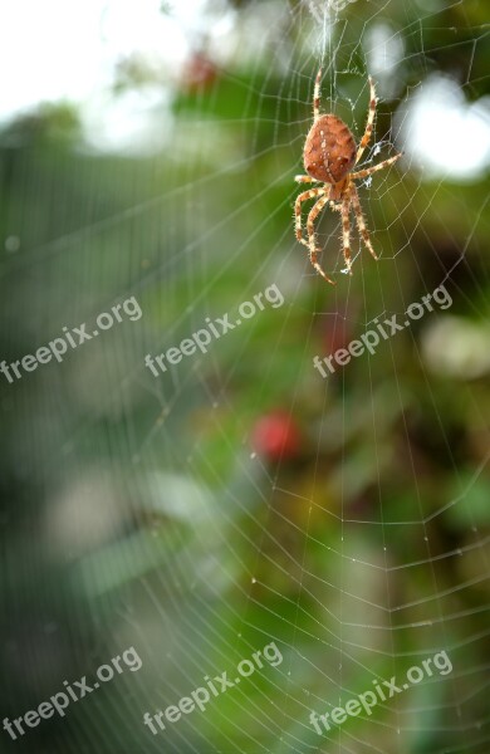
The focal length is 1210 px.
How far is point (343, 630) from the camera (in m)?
0.263
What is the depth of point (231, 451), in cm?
30.0
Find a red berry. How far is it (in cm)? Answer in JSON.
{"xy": [277, 436], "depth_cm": 28.1}
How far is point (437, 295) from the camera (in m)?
0.267
